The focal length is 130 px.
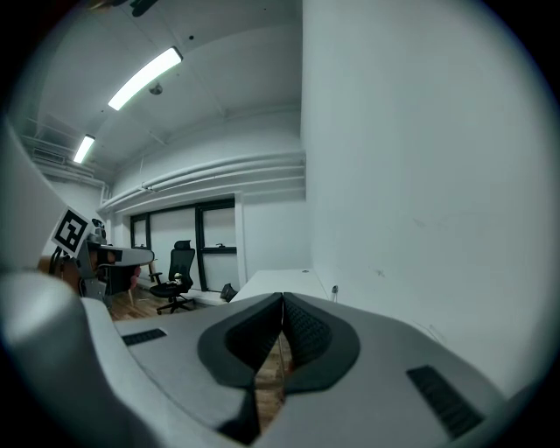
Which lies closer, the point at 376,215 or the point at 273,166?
the point at 376,215

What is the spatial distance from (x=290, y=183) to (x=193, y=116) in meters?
2.284

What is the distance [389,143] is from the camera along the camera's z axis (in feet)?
0.622

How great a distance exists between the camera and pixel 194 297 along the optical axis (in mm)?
1995

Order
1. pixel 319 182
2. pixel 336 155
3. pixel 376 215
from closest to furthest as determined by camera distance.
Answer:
pixel 376 215 < pixel 336 155 < pixel 319 182

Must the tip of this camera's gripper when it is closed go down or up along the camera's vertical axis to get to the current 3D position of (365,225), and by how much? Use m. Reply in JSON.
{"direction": "up", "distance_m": 0.059}

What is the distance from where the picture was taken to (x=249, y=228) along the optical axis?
1943mm

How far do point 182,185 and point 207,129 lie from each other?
1142 millimetres

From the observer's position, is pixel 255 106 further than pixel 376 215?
Yes

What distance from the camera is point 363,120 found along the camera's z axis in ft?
0.835

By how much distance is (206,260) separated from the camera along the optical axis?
7.520ft

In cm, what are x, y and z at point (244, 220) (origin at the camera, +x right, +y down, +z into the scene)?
(-56.5, -10.9, 195.4)

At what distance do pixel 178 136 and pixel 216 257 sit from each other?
2.613 metres

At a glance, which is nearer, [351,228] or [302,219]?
[351,228]

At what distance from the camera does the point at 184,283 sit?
1673mm

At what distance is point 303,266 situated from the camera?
6.077 feet

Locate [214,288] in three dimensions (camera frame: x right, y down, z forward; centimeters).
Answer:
(-129.3, 117.4, 226.5)

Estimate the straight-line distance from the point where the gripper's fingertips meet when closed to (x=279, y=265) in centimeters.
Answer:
185.0

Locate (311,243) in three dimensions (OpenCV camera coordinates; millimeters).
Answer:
(335, 190, 1505)

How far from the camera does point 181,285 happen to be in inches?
64.63

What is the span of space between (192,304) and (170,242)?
138.8cm

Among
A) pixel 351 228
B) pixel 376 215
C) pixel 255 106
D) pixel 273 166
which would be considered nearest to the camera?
pixel 376 215

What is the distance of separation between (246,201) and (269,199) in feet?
1.161

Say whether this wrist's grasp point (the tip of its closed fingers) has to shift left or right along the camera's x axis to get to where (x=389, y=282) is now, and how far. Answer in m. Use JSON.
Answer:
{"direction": "right", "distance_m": 0.232}

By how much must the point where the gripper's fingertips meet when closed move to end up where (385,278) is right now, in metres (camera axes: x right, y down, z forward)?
(0.233, 0.059, 0.130)

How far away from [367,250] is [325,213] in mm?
461

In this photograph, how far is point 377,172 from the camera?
0.251 metres
